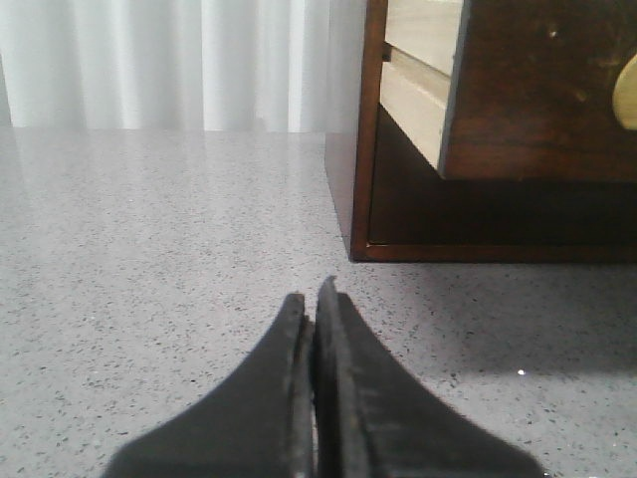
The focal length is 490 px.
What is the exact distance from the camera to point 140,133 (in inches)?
28.72

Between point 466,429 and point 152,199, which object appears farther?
point 152,199

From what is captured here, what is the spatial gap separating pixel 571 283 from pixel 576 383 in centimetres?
10.9

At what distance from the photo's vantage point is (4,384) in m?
0.229

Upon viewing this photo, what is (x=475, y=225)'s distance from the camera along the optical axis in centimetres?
34.9

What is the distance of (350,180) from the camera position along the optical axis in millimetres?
354

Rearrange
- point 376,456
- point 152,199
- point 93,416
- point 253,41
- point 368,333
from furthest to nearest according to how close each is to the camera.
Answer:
point 253,41, point 152,199, point 93,416, point 368,333, point 376,456

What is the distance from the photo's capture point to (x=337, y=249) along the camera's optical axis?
37.3 centimetres

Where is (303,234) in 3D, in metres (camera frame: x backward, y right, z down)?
(-0.398, -0.013, 0.014)

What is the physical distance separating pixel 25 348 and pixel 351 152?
0.230 metres

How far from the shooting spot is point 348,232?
0.356 m

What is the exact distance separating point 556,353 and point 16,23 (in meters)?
0.763

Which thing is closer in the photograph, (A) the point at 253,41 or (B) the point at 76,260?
(B) the point at 76,260

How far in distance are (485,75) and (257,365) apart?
131 mm

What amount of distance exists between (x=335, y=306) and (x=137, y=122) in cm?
71.7

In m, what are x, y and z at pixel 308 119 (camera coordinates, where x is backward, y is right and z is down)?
(-0.760, -0.018, -0.152)

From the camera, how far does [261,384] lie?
0.071 m

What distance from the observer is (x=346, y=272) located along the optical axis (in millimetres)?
339

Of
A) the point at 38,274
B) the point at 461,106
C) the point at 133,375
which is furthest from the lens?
the point at 38,274

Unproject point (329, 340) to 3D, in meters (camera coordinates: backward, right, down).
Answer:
(-0.094, 0.002, 0.024)

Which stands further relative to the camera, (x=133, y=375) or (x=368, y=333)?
(x=133, y=375)

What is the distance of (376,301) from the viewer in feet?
1.003

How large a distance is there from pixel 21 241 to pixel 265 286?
200 mm
